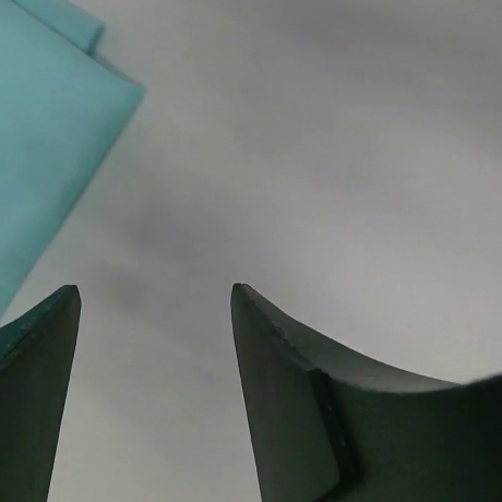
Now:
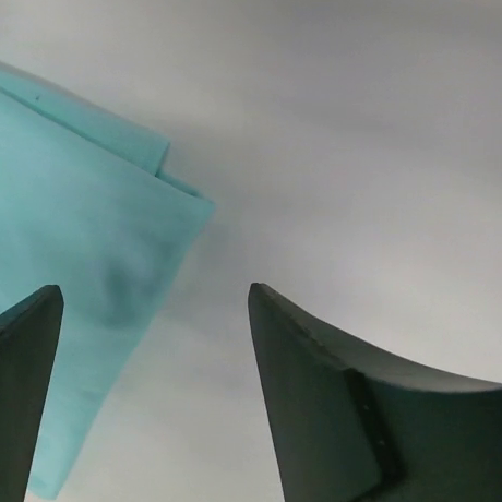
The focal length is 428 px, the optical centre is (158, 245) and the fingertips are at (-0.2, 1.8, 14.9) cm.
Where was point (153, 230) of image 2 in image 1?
[80, 111]
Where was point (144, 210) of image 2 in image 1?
[72, 89]
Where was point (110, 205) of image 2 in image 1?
[38, 82]
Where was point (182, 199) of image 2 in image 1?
[112, 81]
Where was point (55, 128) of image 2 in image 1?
out of view
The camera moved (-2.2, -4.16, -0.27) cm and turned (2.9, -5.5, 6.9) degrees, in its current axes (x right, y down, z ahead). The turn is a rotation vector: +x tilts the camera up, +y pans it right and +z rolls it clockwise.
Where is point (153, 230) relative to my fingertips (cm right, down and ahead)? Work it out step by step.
Same point in image 1: (80, 111)
Lens distortion: small
Without the rotation = (80, 111) rotated by (-2.9, 5.5, -6.9) degrees = (109, 144)
Parallax in y = 144 - 230 = -86 px
Pixels from centre = 144 - 245 = -101 px
Depth = (focal length * move down - pixels from centre * move ahead) / parallax = (428 * (-4.16) - (-101) * (-0.27)) / (-86) = (-1780.48 - 27.27) / (-86) = -1807.75 / (-86) = 21.0 cm
Right of the camera = (x - centre x) * depth / focal length = (153 - 158) * 21.0 / 428 = -0.2 cm
Down from the camera = (y - centre y) * depth / focal length = (230 - 245) * 21.0 / 428 = -0.7 cm
From the fingertips = (right, down, depth) - fingertips = (-0.2, -0.7, 21.0) - (-0.2, 1.8, 14.9) = (0.0, -2.5, 6.1) cm
Between the fingers? no
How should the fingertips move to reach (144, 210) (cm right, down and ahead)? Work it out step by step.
Same point in image 1: (72, 89)
Lens distortion: small
Without the rotation = (72, 89) rotated by (-2.9, 5.5, -6.9) degrees = (99, 124)
Parallax in y = 124 - 210 = -86 px
Pixels from centre = 124 - 245 = -121 px
Depth = (focal length * move down - pixels from centre * move ahead) / parallax = (428 * (-4.16) - (-121) * (-0.27)) / (-86) = (-1780.48 - 32.67) / (-86) = -1813.15 / (-86) = 21.1 cm
Right of the camera = (x - centre x) * depth / focal length = (144 - 158) * 21.1 / 428 = -0.7 cm
Down from the camera = (y - centre y) * depth / focal length = (210 - 245) * 21.1 / 428 = -1.7 cm
From the fingertips = (right, down, depth) - fingertips = (-0.7, -1.7, 21.1) - (-0.2, 1.8, 14.9) = (-0.5, -3.5, 6.2) cm
Between the fingers? no
